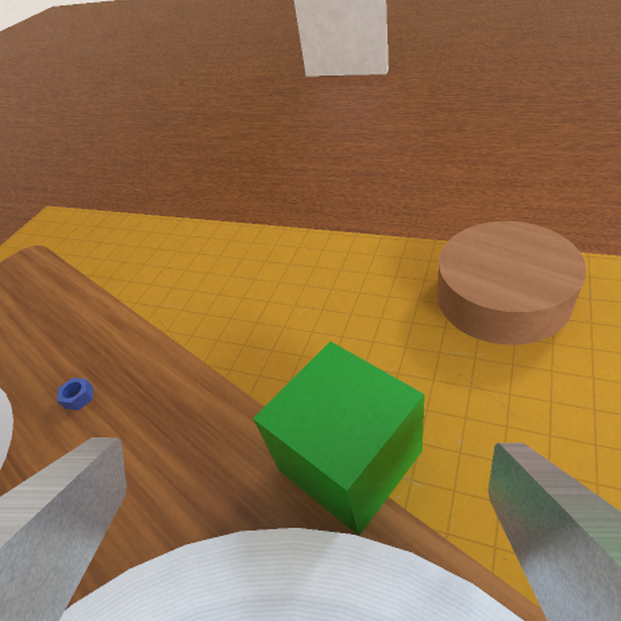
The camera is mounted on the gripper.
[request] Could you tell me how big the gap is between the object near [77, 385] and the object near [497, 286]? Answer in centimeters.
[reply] 16.7 cm
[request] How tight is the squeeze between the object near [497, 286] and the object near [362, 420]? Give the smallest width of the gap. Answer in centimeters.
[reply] 6.0 cm
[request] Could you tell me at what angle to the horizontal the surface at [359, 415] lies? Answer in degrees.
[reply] 0 deg
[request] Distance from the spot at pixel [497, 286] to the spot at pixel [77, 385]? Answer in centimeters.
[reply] 19.4 cm
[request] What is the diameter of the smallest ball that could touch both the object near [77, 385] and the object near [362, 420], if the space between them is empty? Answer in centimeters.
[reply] 9.9 cm
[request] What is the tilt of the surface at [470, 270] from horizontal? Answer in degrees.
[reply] 0 deg
